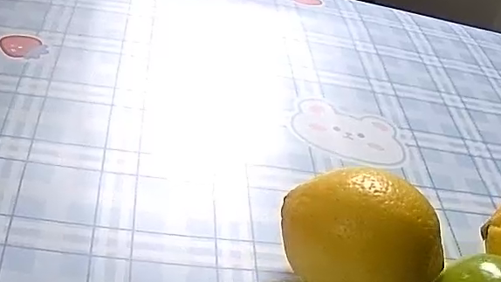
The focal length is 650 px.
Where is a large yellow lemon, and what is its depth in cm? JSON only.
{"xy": [362, 237], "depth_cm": 23.2}
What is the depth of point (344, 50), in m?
0.421
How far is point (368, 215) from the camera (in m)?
0.233
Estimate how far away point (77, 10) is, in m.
0.375
